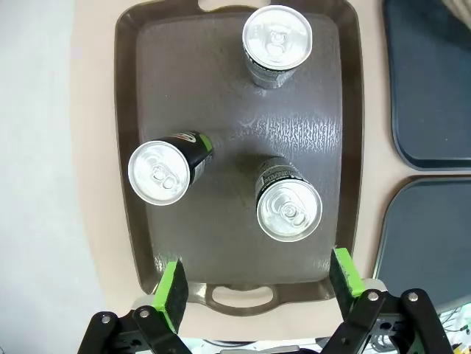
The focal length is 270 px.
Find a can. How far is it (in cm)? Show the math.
Location: (165, 165)
Opposite edges: (145, 142), (192, 183)
Size in pixels = sqrt((192 - 145)^2 + (183 - 142)^2) = 62 px
True size ≈ 4.8 cm
Depth = focal length * true size / size in pixels = 270 * 4.8 / 62 = 20.9 cm
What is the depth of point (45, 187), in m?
0.348
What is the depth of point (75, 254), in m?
0.374
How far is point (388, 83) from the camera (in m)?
0.284
